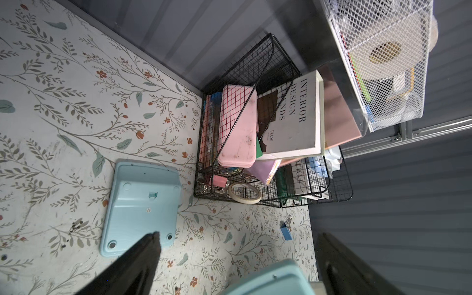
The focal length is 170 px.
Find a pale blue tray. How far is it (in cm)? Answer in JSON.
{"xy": [146, 187], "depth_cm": 29.6}
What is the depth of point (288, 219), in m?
0.676
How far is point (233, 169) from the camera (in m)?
0.432
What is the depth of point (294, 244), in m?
0.654
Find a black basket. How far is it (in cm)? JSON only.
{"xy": [264, 70], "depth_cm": 45.1}
